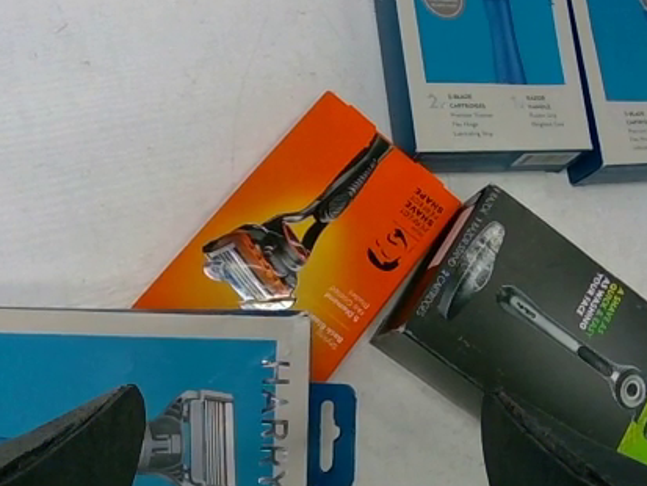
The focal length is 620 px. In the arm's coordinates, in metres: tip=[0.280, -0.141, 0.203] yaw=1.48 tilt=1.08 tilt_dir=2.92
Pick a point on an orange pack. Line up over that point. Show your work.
Orange pack: pixel (318, 235)
Where the gripper would land: (259, 417)
Gap right in the image ≈ 0.031 m
Gap up in the image ≈ 0.096 m
Image right, in the arm's axes = (cos(yaw), sin(yaw)) = (cos(1.48), sin(1.48)) = (0.091, 0.996)
Image up, in the arm's axes = (-sin(yaw), cos(yaw)) = (-0.996, 0.091)
Move = gap right * image right + gap up * image up = 0.031 * (0.091, 0.996) + 0.096 * (-0.996, 0.091) = (-0.093, 0.040) m
Target = tip + move = (0.280, -0.141) + (-0.093, 0.040) = (0.187, -0.101) m
Length of the move = sqrt((-0.093)^2 + 0.040^2) = 0.101 m
Lined up already (within 0.02 m)? 0.101 >= 0.02, so no
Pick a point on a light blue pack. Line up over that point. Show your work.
Light blue pack: pixel (472, 16)
Where the gripper would land: (259, 417)
Gap right in the image ≈ 0.119 m
Gap up in the image ≈ 0.234 m
Image right, in the arm's axes = (cos(yaw), sin(yaw)) = (cos(1.48), sin(1.48)) = (0.091, 0.996)
Image up, in the arm's axes = (-sin(yaw), cos(yaw)) = (-0.996, 0.091)
Move = gap right * image right + gap up * image up = 0.119 * (0.091, 0.996) + 0.234 * (-0.996, 0.091) = (-0.222, 0.140) m
Target = tip + move = (0.280, -0.141) + (-0.222, 0.140) = (0.058, -0.001) m
Length of the move = sqrt((-0.222)^2 + 0.140^2) = 0.262 m
Lined up already (within 0.02 m)? 0.262 >= 0.02, so no
